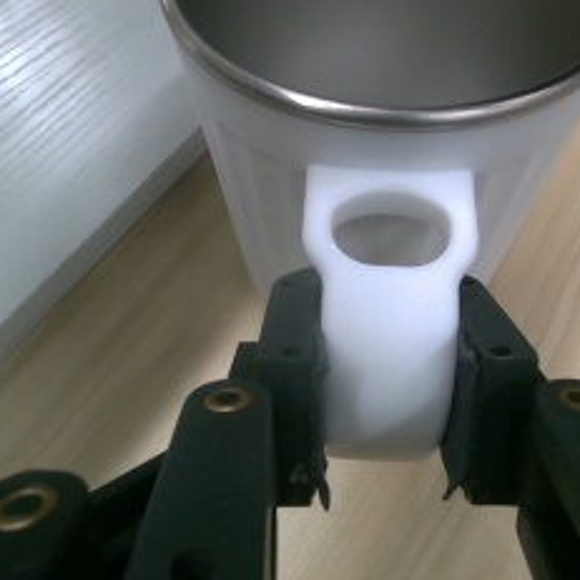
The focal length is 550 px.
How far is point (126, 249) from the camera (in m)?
0.18
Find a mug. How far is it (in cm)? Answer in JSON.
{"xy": [397, 194], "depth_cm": 9.2}
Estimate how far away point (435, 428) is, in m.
0.08
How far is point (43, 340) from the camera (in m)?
0.17
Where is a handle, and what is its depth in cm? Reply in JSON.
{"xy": [387, 380], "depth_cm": 8.0}
